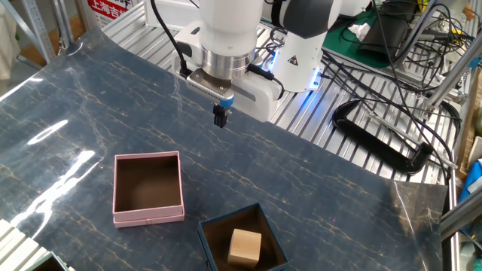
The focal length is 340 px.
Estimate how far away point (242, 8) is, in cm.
42.8
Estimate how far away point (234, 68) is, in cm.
51.0
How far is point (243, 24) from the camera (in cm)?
44.8
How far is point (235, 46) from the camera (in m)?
0.478
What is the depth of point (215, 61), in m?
0.501
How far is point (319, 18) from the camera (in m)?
0.471
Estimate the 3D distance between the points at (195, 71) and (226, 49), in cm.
12.2
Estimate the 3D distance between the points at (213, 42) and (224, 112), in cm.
18.0
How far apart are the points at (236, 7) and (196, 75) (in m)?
0.189
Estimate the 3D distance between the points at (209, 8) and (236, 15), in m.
0.036
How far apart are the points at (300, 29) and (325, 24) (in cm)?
3.6
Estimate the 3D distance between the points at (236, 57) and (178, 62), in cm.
14.0
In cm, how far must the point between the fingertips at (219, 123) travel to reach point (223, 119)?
2.9
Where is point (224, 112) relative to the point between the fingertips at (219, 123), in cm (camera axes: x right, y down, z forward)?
1.2, -1.9, -4.9
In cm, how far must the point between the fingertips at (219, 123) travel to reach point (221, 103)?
5.7
